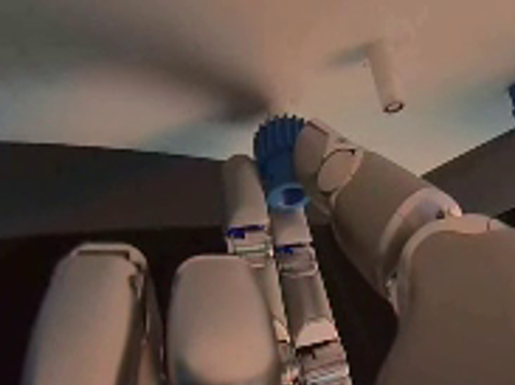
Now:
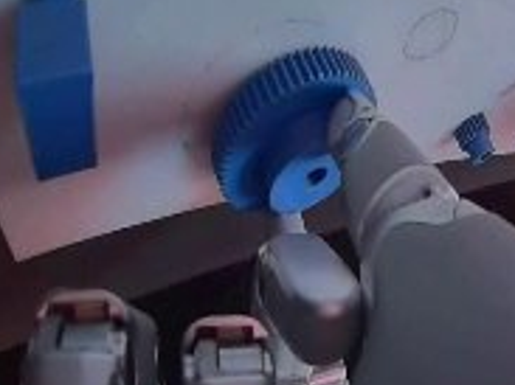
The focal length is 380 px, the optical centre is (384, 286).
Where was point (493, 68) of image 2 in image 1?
out of view
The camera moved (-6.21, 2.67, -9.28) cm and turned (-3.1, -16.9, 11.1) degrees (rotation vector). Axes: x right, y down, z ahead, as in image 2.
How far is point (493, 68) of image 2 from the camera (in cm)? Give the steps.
Same point in image 1: out of view, so can't triangulate
Depth ≈ 17.5 cm
